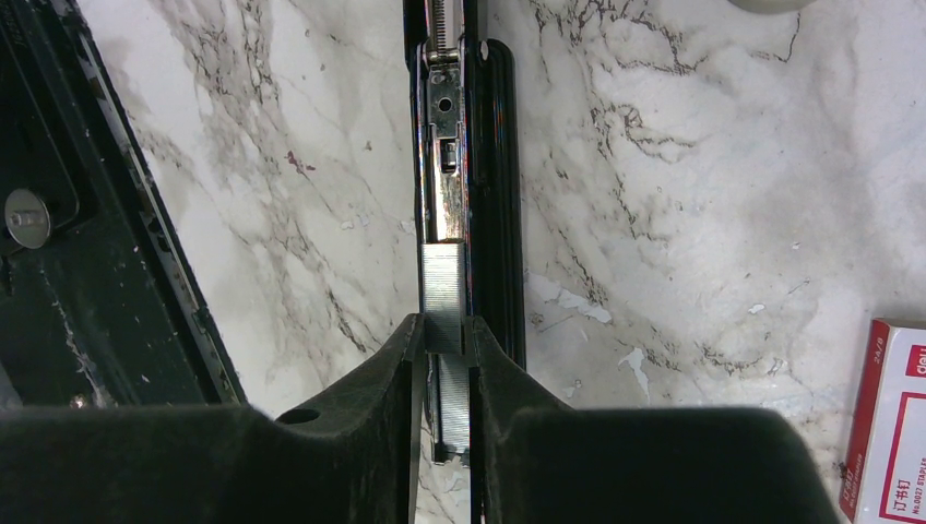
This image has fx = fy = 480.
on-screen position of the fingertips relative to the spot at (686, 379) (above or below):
Above.
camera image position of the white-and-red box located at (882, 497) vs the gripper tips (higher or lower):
Lower.
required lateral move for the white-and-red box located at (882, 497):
Right.
